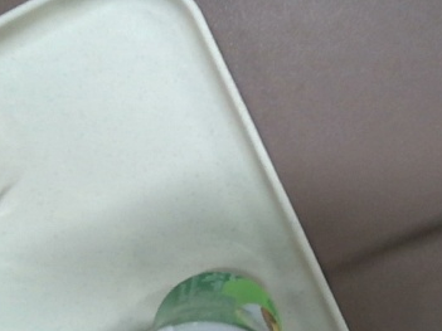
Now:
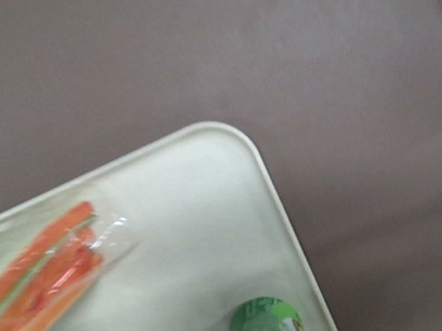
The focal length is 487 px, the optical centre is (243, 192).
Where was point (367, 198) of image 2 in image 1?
[388, 98]
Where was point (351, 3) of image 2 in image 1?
out of view
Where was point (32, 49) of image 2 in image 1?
out of view
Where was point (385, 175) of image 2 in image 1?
[419, 58]
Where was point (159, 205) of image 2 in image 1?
[44, 120]
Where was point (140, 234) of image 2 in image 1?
[15, 170]
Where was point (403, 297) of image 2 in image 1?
out of view
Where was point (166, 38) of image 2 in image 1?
out of view
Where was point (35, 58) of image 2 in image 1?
out of view
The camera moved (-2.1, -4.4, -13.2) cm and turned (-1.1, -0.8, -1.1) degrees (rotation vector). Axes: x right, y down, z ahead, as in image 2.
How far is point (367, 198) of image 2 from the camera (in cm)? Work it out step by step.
In image 1: (388, 98)
Lens distortion: small
With the camera's turn undone = (388, 98) rotated by (1.1, 0.8, 1.1) degrees = (398, 91)
Disparity in y = 91 − 198 = -107 px
Pixels from centre = 91 − 192 = -101 px
Depth = (focal length × move down − pixels from centre × move ahead) / disparity = (487 × (-4.4) − (-101) × (-13.2)) / (-107) = (-2142.8 − 1333.2) / (-107) = -3476 / (-107) = 32.5 cm
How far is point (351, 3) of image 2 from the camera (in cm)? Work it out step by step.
In image 1: out of view, so can't triangulate
Depth by eye ≈ 30.5 cm
